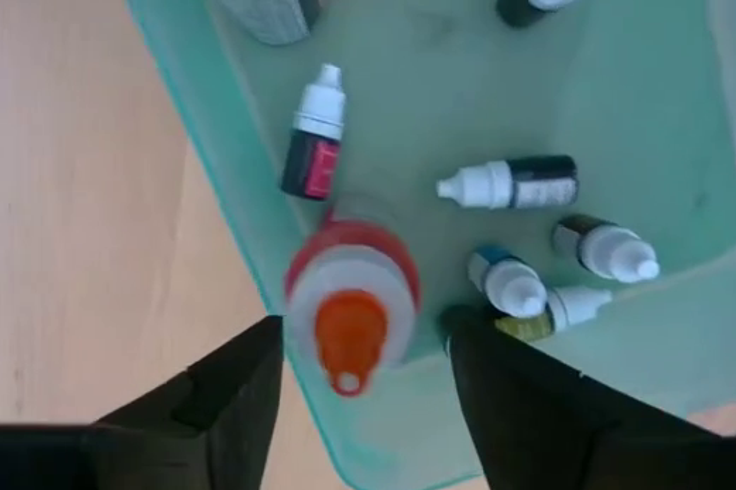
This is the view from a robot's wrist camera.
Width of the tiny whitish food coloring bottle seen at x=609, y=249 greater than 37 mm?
nope
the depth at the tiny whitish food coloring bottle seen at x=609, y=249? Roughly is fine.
The camera is 6 in from the tiny whitish food coloring bottle seen at x=609, y=249.
